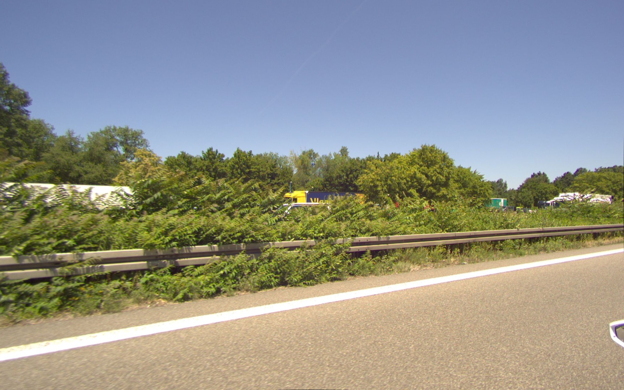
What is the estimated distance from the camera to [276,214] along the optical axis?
6845mm

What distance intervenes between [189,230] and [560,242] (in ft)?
41.8

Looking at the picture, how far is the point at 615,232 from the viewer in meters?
14.9

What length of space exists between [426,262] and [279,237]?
3.78 metres

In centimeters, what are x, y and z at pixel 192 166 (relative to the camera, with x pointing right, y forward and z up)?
(-2138, 5628, 518)

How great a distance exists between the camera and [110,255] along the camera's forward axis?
184 inches

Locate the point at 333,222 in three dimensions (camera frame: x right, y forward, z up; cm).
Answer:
(40, 666, -50)

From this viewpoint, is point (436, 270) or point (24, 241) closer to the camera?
point (24, 241)

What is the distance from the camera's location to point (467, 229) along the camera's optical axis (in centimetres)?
906

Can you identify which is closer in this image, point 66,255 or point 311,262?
point 66,255

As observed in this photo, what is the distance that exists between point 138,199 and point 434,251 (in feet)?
22.3

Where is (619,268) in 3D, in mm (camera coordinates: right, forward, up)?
(7123, 7461, -1586)

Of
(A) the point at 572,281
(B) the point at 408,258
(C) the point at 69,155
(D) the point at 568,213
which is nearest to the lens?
(A) the point at 572,281

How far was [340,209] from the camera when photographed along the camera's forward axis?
8728 millimetres

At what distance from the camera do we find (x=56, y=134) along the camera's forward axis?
234ft

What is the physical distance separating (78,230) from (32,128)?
87669mm

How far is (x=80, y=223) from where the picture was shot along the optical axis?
5.00 m

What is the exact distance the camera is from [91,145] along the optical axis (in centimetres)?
6364

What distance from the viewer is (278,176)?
7524 centimetres

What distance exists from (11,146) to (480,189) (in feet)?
240

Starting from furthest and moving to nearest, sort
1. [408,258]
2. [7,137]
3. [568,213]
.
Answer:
[7,137], [568,213], [408,258]

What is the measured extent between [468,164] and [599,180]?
4054cm
